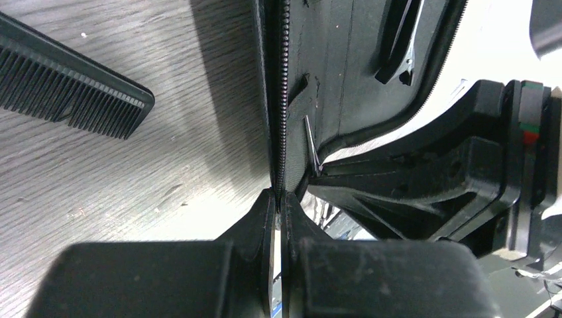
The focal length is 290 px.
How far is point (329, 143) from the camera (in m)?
0.22
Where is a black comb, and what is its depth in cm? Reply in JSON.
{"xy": [59, 87], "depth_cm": 8.3}
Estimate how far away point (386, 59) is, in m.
0.20
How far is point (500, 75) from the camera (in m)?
0.52
